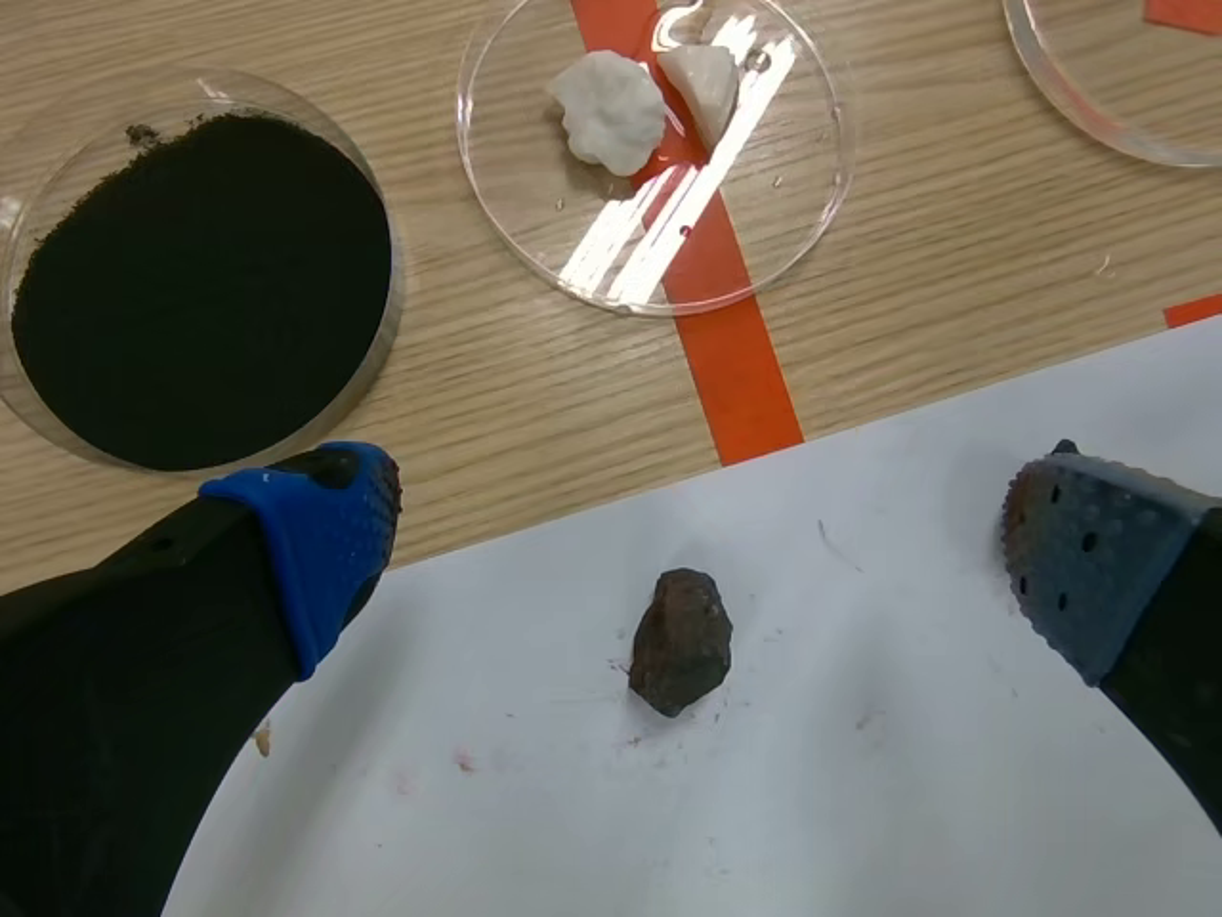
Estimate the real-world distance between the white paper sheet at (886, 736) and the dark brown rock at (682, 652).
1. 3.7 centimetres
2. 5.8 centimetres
2
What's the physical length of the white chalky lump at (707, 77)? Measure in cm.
1.9 centimetres
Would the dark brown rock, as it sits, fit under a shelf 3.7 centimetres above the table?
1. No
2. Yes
2
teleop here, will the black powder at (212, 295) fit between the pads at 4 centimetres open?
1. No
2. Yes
1
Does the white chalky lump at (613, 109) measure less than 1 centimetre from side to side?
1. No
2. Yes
1
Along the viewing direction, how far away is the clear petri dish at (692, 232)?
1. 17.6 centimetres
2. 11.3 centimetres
1
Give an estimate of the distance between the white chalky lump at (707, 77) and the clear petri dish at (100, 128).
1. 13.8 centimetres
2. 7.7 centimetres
1
